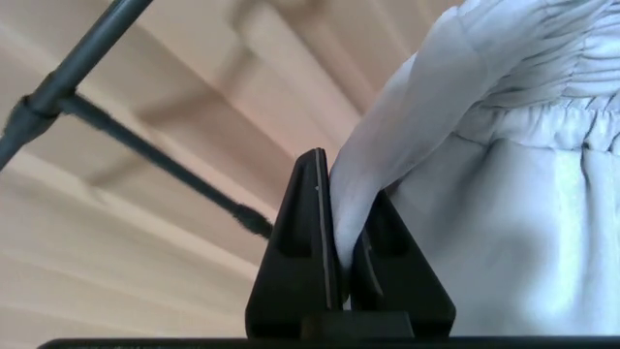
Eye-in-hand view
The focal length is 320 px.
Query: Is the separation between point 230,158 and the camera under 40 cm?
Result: No.
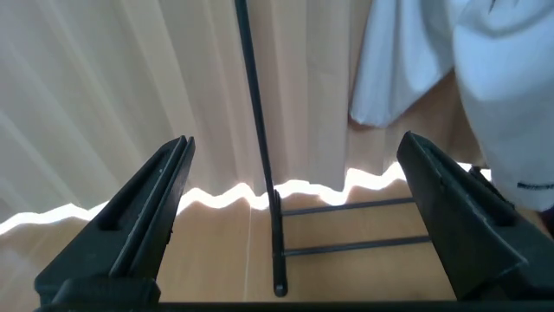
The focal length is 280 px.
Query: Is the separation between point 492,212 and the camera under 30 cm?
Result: Yes.
